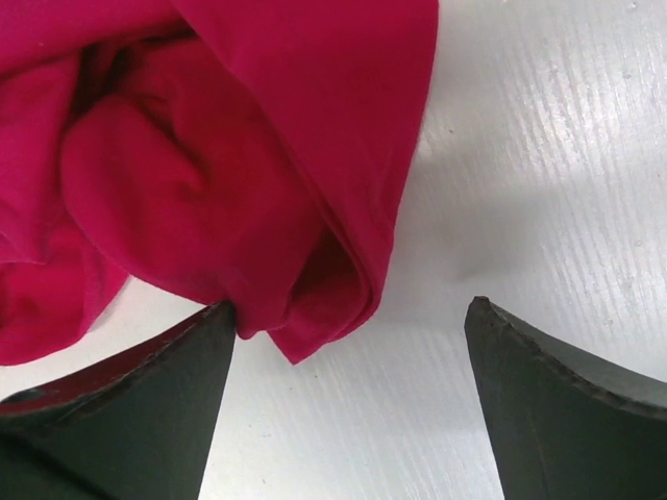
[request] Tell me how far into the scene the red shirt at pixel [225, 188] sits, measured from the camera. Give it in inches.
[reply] 5.7
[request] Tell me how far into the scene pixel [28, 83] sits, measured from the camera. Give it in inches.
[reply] 5.4
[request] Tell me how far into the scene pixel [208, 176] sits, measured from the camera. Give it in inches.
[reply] 5.8
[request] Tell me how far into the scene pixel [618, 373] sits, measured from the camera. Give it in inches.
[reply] 3.2
